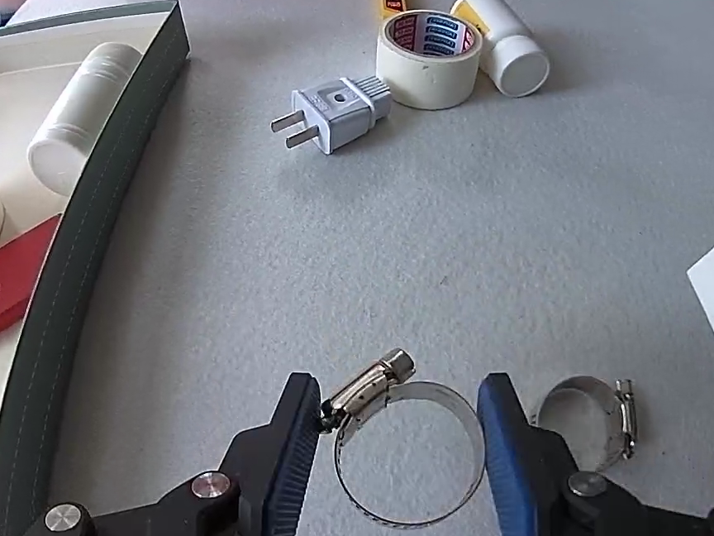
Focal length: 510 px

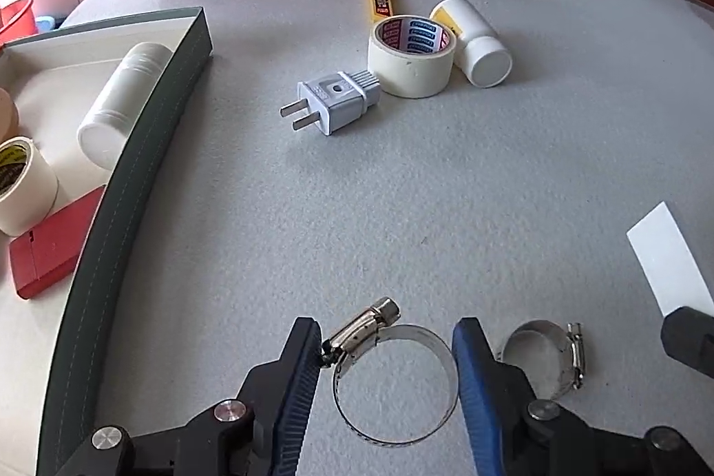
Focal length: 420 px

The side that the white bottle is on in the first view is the right.
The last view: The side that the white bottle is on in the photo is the right.
